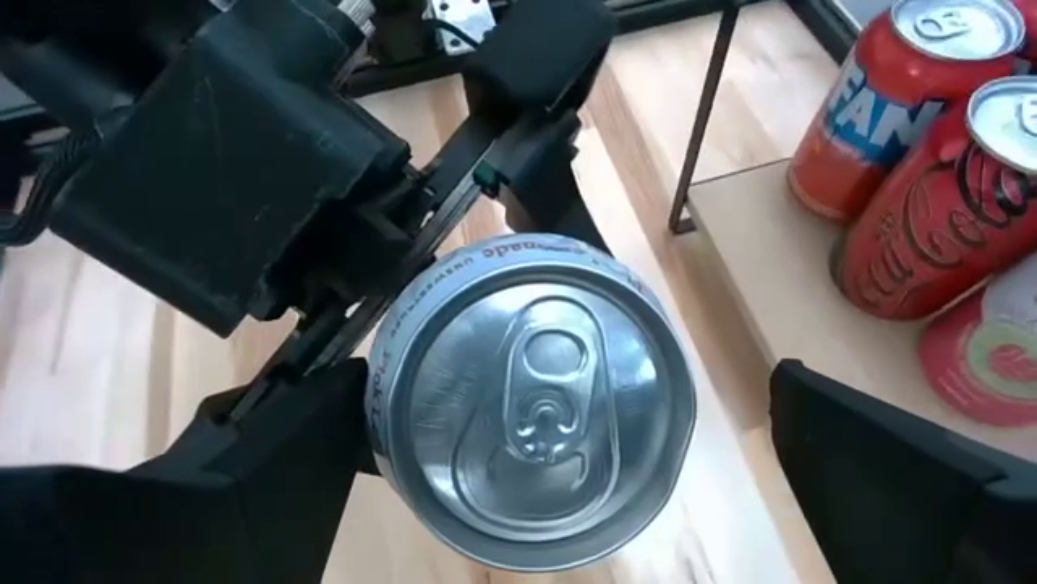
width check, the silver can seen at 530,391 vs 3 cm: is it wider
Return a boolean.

True

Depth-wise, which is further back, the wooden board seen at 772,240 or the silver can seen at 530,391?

The wooden board.

